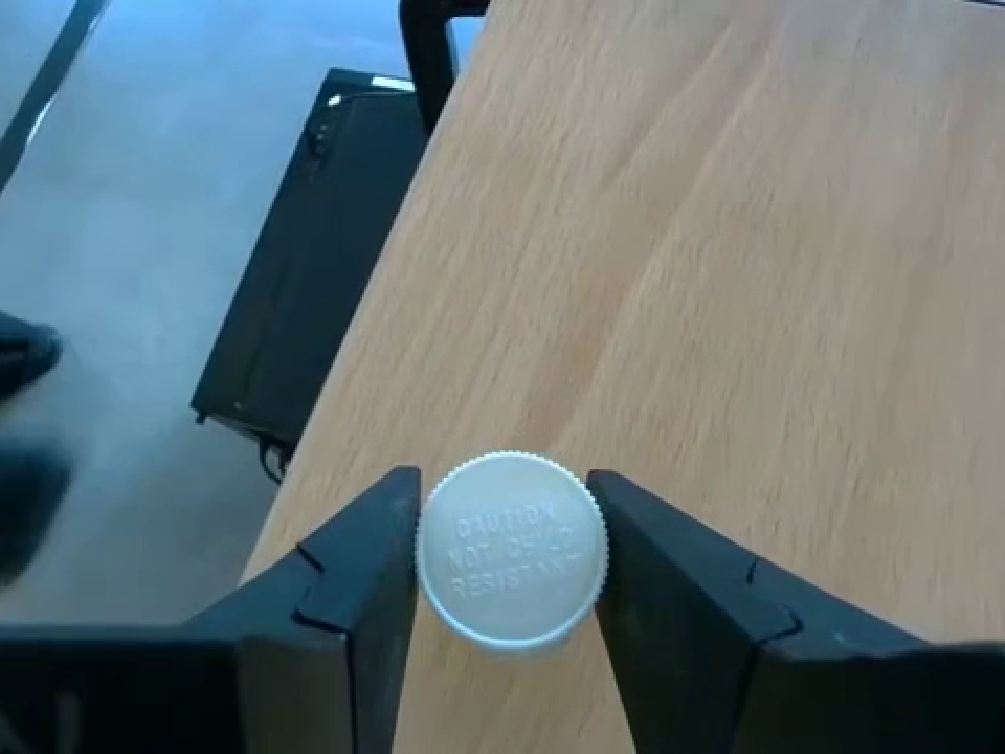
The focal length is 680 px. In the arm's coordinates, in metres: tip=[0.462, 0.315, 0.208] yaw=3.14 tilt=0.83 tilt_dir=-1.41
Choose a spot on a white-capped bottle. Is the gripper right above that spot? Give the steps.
White-capped bottle: pixel (516, 549)
Spot straight below the gripper: (507, 501)
Offset right in the picture ≈ 0.002 m
Offset up in the picture ≈ -0.012 m
Picture right, in the arm's axes = (cos(yaw), sin(yaw)) = (cos(3.14), sin(3.14)) = (-1.000, 0.002)
Picture up, in the arm's axes = (-sin(yaw), cos(yaw)) = (-0.002, -1.000)
Move = offset right × picture right + offset up × picture up = 0.002 × (-1.000, 0.002) + (-0.012) × (-0.002, -1.000) = (-0.002, 0.012) m
Goal = tip + move = (0.462, 0.315) + (-0.002, 0.012) = (0.460, 0.327) m
Length of the move = √((-0.002)² + 0.012²) = 0.012 m
Lined up (within 0.02 m)? 0.012 < 0.02, so yes
